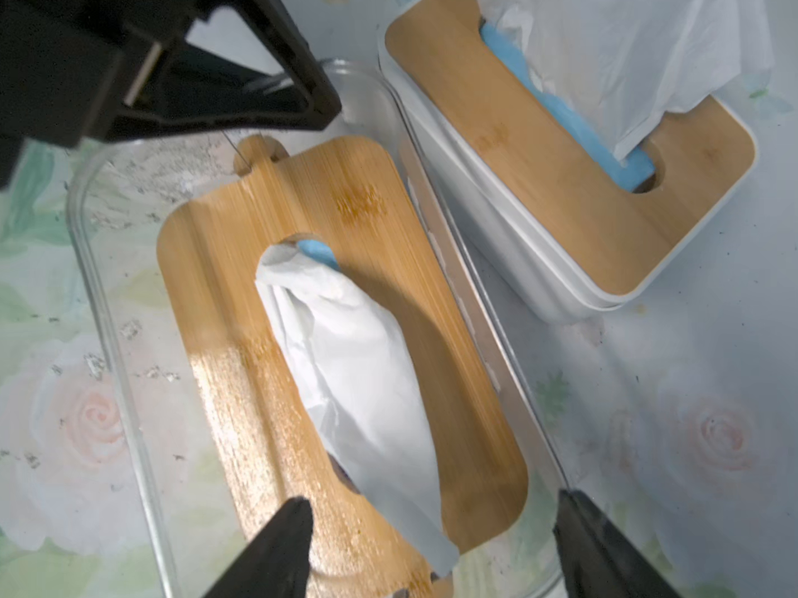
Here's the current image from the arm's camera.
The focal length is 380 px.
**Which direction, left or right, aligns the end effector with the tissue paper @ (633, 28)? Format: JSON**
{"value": "right"}

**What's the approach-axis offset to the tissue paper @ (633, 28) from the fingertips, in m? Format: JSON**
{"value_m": 0.109}

